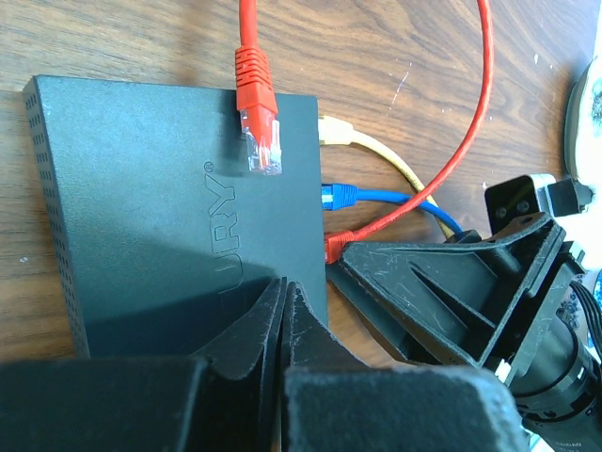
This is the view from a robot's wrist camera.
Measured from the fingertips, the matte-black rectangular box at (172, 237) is 5.2 centimeters away.
